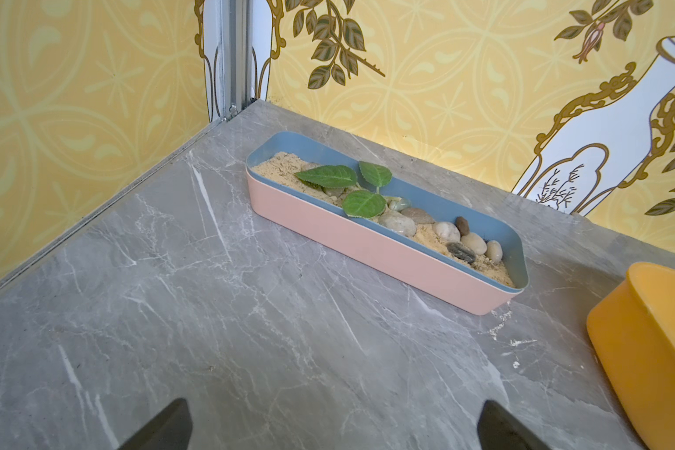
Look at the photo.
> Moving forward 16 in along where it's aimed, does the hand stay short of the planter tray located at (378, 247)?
no
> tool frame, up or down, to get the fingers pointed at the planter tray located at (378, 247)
down
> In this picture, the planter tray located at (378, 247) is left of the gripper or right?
right
